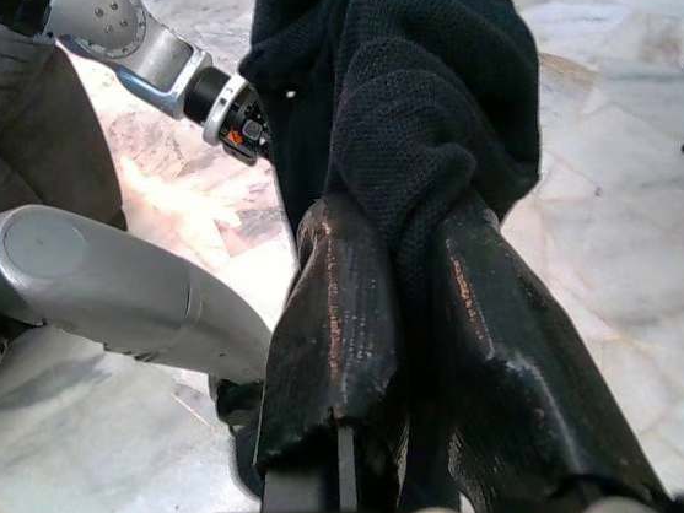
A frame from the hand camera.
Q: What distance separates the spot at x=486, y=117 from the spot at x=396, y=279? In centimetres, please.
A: about 5.7 centimetres
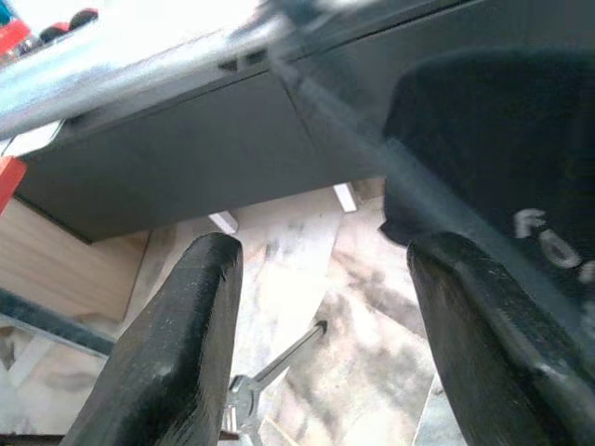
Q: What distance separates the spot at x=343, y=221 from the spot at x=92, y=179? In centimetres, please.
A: about 64.5 centimetres
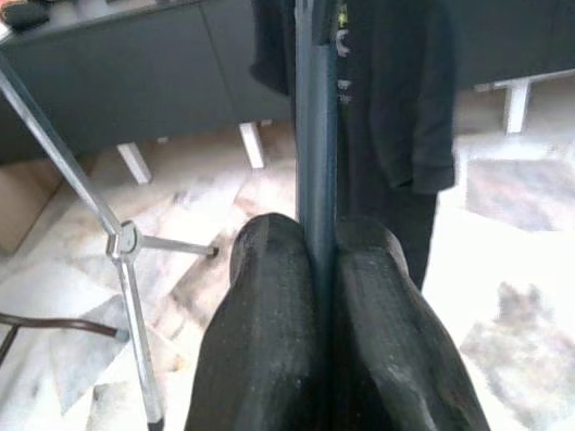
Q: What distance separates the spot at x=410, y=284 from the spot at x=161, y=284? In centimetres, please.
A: about 108.6 centimetres
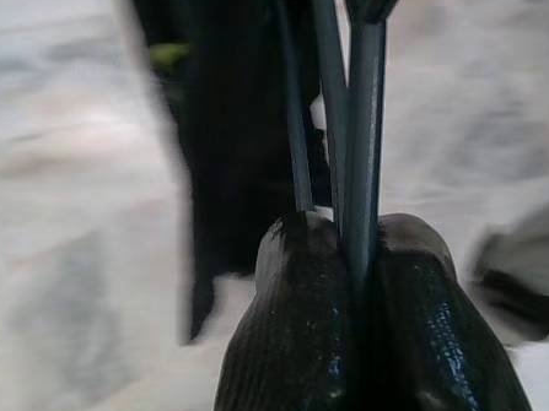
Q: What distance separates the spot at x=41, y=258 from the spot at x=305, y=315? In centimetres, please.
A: about 84.5 centimetres
